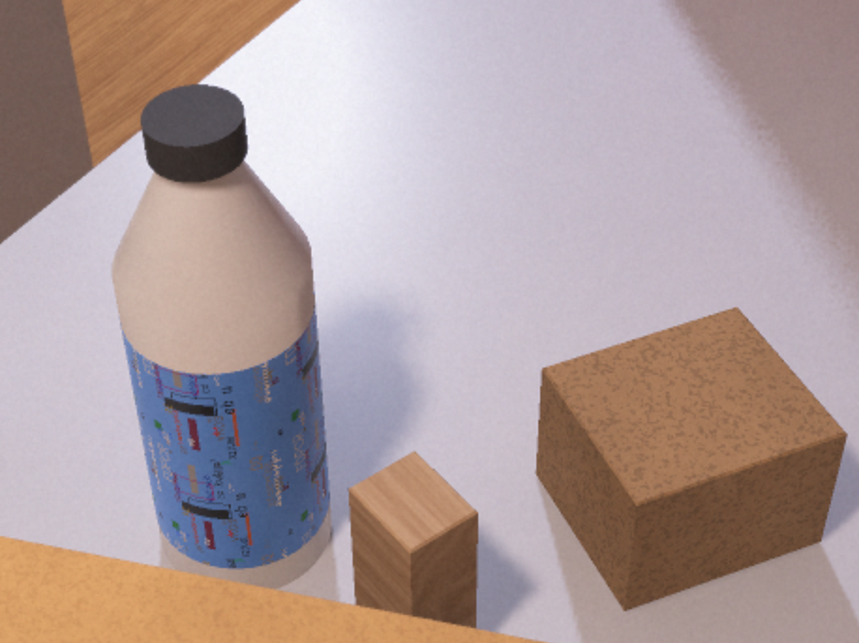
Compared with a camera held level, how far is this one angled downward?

44°.

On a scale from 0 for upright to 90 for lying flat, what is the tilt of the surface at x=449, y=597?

0°.

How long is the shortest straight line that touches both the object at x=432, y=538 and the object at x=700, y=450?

0.053 m.

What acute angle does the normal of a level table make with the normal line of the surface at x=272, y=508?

90°.

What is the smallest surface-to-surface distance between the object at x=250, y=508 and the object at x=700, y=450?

0.077 m.

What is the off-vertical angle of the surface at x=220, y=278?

26°.

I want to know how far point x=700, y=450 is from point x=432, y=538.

0.102 m.

